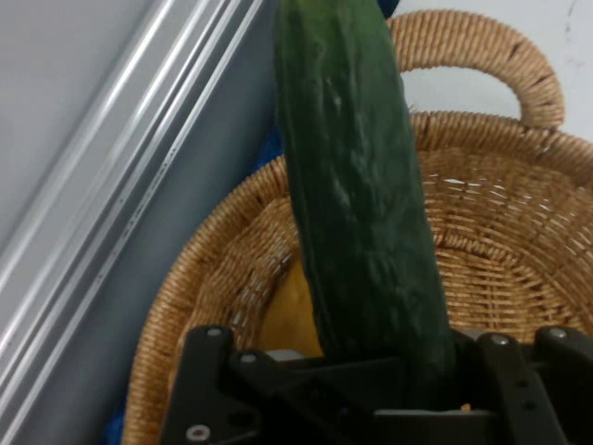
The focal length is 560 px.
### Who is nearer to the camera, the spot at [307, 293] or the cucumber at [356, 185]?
The cucumber at [356, 185].

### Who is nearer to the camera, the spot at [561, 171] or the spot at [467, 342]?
The spot at [467, 342].

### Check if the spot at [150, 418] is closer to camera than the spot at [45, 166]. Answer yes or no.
Yes.

